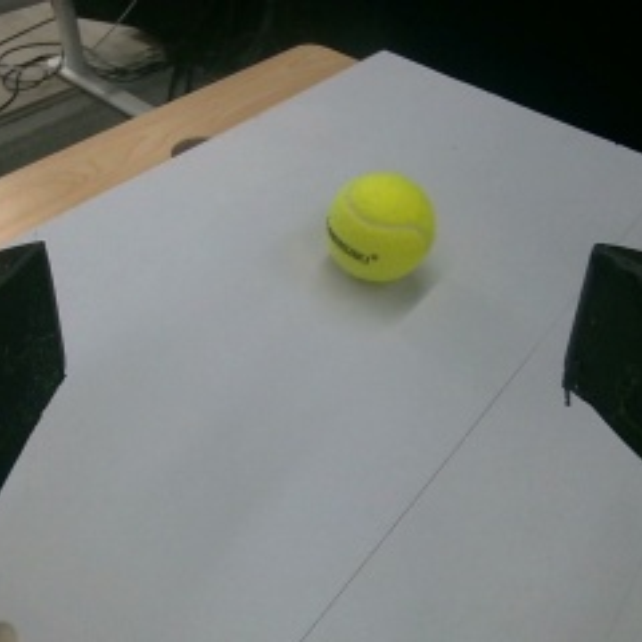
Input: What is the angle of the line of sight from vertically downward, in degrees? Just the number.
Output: 43
